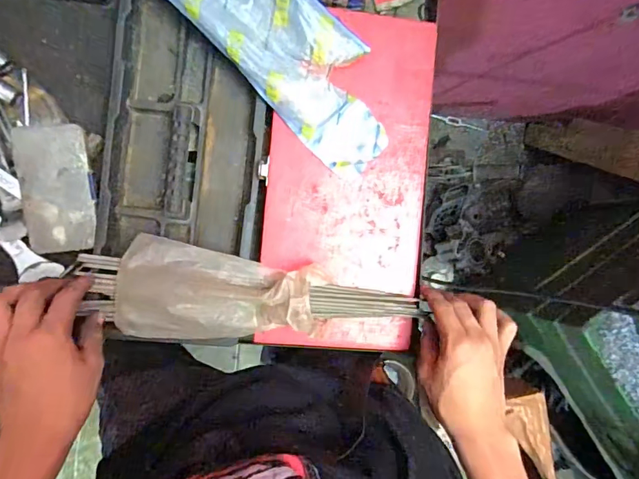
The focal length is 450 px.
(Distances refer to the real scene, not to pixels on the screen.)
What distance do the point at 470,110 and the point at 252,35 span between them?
99.5 cm

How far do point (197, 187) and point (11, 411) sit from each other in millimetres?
262

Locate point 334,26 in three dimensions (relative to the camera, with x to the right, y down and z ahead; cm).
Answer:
(1.6, -22.0, 46.6)

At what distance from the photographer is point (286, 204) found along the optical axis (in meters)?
0.502

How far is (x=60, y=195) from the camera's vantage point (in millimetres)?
479

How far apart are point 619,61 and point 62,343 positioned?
122.6 centimetres

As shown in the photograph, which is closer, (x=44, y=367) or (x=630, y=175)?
(x=44, y=367)

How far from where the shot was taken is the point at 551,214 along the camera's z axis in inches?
49.50

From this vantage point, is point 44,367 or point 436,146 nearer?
point 44,367

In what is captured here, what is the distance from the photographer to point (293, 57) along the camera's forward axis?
1.546 feet

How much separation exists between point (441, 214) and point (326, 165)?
81.3 cm

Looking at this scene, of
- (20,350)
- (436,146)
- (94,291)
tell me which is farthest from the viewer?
(436,146)

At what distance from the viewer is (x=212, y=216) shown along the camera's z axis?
1.720 feet

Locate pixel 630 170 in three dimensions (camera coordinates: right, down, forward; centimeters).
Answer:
(72.4, -16.0, 103.3)

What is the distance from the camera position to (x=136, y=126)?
512mm

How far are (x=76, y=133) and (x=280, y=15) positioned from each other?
0.240 metres

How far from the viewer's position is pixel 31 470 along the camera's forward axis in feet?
1.209

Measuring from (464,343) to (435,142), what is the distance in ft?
3.174

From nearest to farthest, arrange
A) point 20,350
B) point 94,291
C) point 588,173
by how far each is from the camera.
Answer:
point 20,350, point 94,291, point 588,173

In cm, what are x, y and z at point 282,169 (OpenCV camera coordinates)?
(-4.0, -7.7, 49.9)

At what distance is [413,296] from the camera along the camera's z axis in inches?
20.19

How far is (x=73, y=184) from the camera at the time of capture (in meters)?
0.481

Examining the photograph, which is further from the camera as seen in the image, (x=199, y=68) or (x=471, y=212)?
(x=471, y=212)
